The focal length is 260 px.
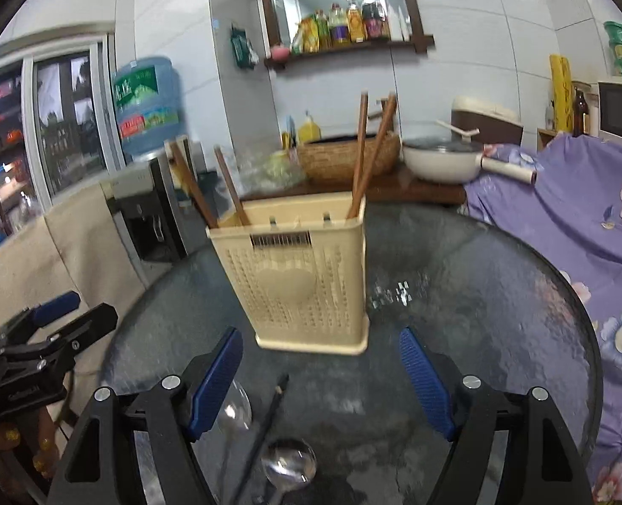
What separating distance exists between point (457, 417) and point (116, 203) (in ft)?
4.038

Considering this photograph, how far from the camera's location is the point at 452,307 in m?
0.303

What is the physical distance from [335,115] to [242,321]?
3.527 ft

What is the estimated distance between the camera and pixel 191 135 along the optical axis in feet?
3.079

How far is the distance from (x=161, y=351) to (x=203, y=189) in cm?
69.1

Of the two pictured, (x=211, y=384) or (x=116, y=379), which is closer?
(x=211, y=384)

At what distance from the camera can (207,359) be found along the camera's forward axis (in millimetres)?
85

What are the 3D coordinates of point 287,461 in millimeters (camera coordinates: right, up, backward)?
(-21, -165, -157)

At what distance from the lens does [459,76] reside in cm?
81.3

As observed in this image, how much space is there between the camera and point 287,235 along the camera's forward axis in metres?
0.211

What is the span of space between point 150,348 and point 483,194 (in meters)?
0.885

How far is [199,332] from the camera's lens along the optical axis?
346 millimetres

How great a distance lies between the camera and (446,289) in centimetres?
33.7

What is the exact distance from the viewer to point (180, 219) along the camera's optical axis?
0.887m

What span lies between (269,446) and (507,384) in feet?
0.790

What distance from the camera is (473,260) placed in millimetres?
384

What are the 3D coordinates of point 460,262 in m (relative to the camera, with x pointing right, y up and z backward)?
(0.248, -0.015, -0.384)

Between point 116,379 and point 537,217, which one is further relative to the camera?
point 537,217

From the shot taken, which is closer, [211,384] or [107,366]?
[211,384]

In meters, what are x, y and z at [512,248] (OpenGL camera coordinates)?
(0.379, 0.010, -0.386)

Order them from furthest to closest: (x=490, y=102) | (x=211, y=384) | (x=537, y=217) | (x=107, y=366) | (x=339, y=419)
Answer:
(x=490, y=102), (x=537, y=217), (x=107, y=366), (x=339, y=419), (x=211, y=384)

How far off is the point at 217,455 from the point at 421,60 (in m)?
1.352

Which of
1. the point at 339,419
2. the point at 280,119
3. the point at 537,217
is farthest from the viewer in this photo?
the point at 280,119
